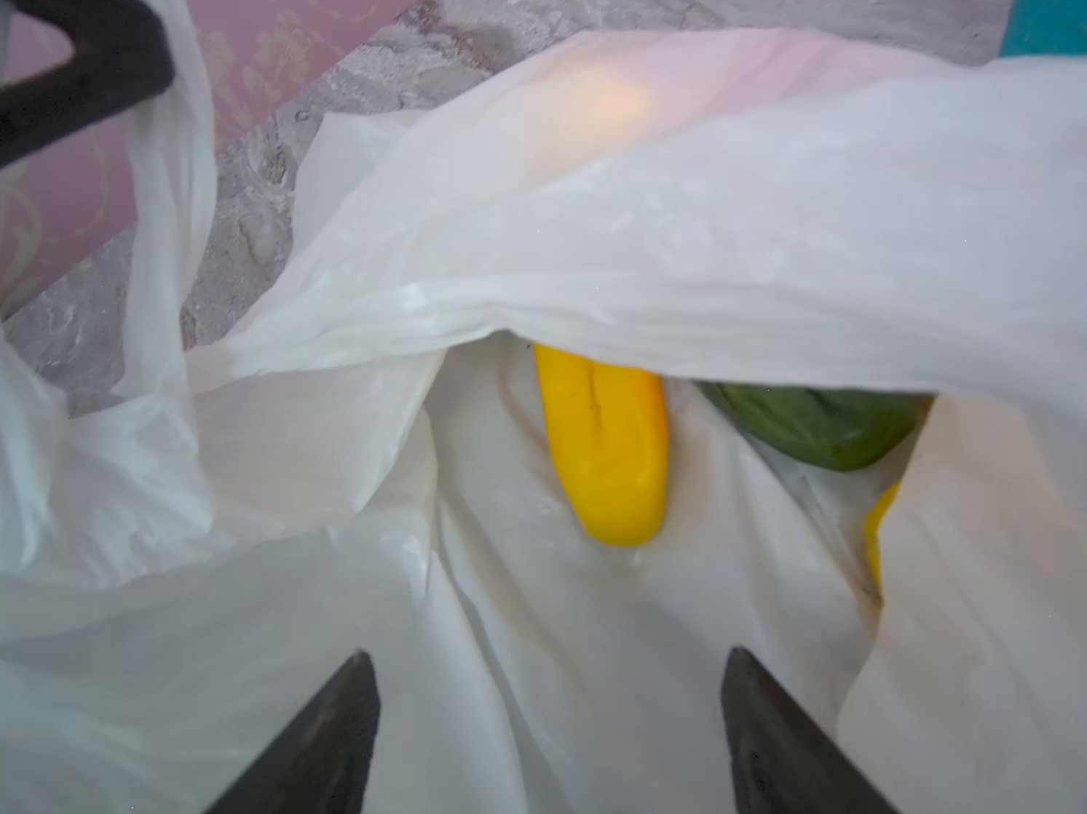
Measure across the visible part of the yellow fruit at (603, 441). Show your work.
True size ≈ 4.4 cm
Endpoints: (550, 450), (667, 432)
Apparent size = √((667 − 550)² + (450 − 432)²) = 118 px
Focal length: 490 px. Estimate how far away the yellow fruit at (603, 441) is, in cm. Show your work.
Depth = focal length × true size ÷ apparent size = 490 × 4.4 ÷ 118 = 18.3 cm
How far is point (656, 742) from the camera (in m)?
0.170
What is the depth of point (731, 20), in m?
0.344
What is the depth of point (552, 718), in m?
0.178
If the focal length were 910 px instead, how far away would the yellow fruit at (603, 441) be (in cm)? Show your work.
Depth = focal length × true size ÷ apparent size = 910 × 4.4 ÷ 118 = 33.9 cm
